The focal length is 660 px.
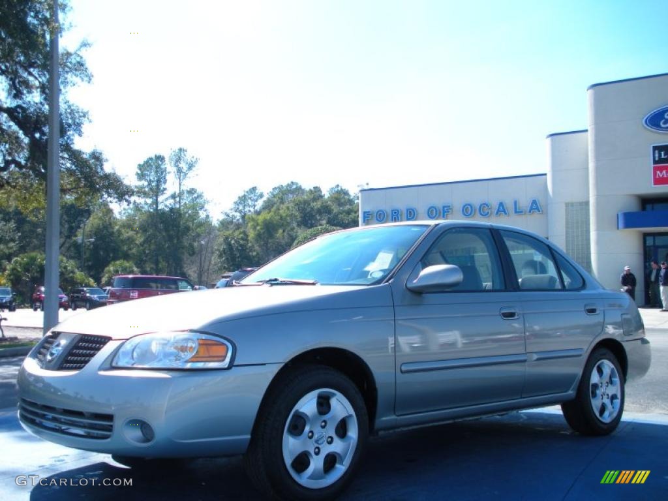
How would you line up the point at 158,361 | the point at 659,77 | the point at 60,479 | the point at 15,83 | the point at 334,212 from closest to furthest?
the point at 158,361, the point at 60,479, the point at 15,83, the point at 659,77, the point at 334,212

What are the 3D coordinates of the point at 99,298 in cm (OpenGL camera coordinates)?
(-1375, -281, -3850)

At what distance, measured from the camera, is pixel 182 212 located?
66.4m

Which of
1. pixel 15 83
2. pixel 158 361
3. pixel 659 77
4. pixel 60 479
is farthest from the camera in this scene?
pixel 659 77

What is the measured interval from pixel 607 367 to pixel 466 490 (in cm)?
230

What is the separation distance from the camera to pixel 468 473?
4395 millimetres

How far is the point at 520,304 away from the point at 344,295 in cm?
169

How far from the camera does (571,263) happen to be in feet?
19.4

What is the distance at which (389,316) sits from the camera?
4.07 meters

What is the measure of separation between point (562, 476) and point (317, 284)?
81.2 inches

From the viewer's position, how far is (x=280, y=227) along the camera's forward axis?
219 ft

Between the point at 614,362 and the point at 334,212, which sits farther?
the point at 334,212

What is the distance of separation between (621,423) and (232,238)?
56.5 meters

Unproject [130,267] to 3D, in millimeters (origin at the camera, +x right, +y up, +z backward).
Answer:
(-17157, -1460, -55438)

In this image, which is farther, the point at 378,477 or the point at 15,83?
the point at 15,83

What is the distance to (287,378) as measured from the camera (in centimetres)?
357

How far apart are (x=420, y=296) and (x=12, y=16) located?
1296cm

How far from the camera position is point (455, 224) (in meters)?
4.96

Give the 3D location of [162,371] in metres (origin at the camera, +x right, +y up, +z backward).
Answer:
(-0.86, -0.61, -3.31)

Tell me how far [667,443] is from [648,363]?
998 mm

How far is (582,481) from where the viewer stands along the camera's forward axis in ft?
13.9

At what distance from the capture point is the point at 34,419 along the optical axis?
3717 mm

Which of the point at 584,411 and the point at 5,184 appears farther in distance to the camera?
the point at 5,184
